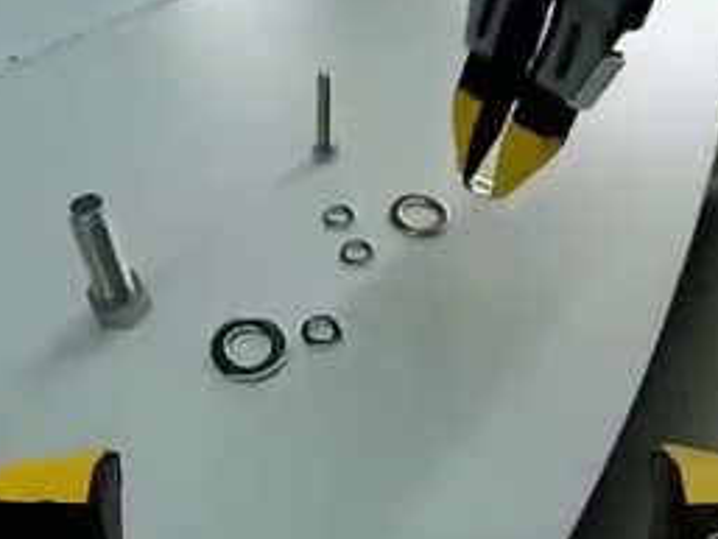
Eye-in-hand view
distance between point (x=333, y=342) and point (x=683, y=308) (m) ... 0.202
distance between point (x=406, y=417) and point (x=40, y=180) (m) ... 0.279
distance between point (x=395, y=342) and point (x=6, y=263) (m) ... 0.219
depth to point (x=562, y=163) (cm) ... 38.2
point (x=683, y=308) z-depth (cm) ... 30.6
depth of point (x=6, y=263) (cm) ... 29.3
